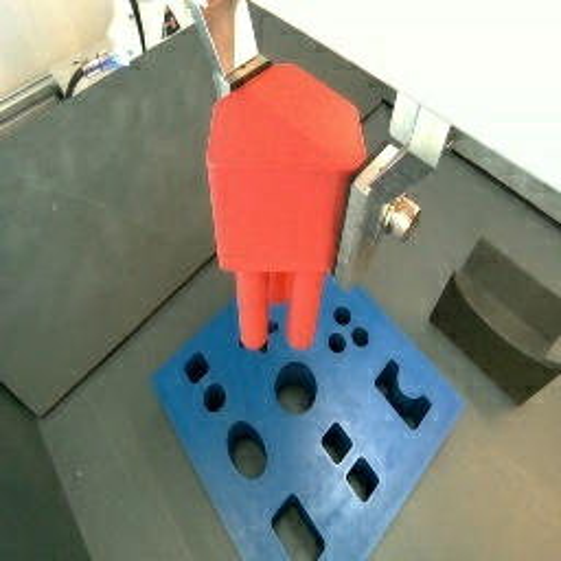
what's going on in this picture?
a robot gripper is holding a piece with round pegs above a board full of differently shaped holes, with grey panels and a dark curved block nearby.

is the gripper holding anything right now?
yes, it's holding a red block with round prongs pointing down.

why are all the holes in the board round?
they aren't all round, some are square or other shapes.

How far does the camera sit from the blue board near <430, 419> (cm)? Just the number.
32.9

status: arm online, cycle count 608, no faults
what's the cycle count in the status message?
608 cycles

